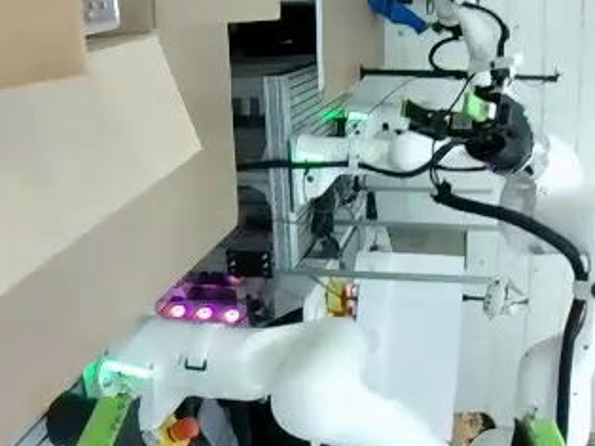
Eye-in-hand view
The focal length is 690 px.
**how far away is the spot at pixel (x=342, y=84) from the spot at pixel (x=38, y=435)
[feet] A rough figure will do. Say it as you would aloud.**
five feet

**Please identify which of the spot at pixel (x=38, y=435) and the spot at pixel (x=527, y=331) is nearest the camera.**
the spot at pixel (x=38, y=435)

**Does the spot at pixel (x=317, y=205) fall at a range of less than 9.5 feet from the camera? Write 1 for yes and 0 for no.**
1

**What's the distance from my viewpoint to the spot at pixel (x=404, y=314)? [feet] A rough figure will do. Say it as you would aloud.**
seven feet

**The spot at pixel (x=42, y=348) or the spot at pixel (x=342, y=84): which one is farther away from the camera?**
the spot at pixel (x=342, y=84)

**Give the depth of the spot at pixel (x=270, y=355) relative to the camera. [feet] A rough figure will do. Say it as you would aloud.**
three feet

**How far is it from the spot at pixel (x=527, y=331) over to the spot at pixel (x=404, y=314)? [feet] A rough figure will do. Say it as you would aloud.**
six feet

